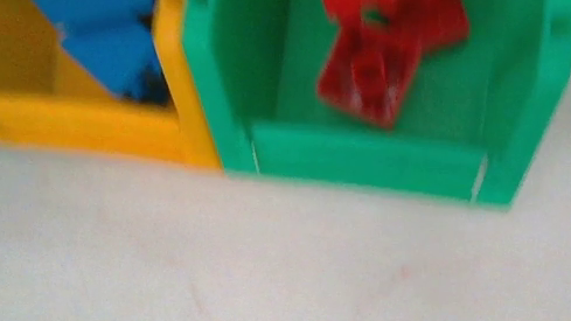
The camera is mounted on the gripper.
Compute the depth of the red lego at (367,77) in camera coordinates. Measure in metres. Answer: Around 0.176 m.
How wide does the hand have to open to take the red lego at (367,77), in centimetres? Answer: Around 3.2 cm.
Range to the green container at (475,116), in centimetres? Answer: Around 21.0 cm.
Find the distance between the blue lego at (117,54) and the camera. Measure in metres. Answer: Around 0.198 m.
